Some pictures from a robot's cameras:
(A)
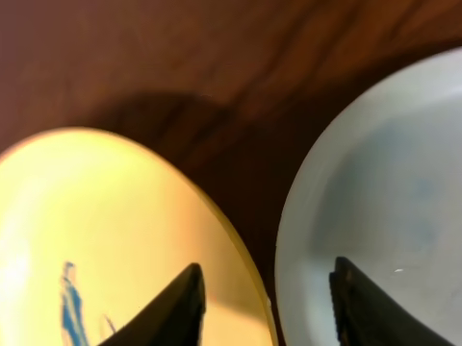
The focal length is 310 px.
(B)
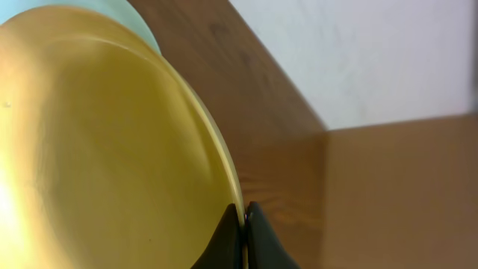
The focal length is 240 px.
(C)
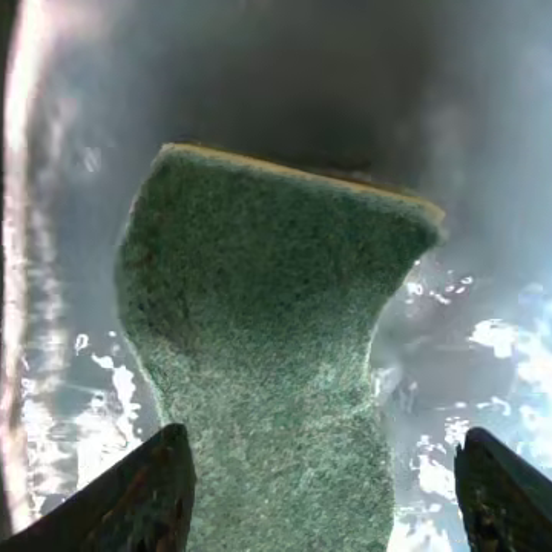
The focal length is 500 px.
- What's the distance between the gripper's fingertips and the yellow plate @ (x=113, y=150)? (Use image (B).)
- approximately 8.1 cm
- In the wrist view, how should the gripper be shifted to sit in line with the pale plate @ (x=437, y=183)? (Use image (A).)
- right by 7.8 cm; up by 0.9 cm
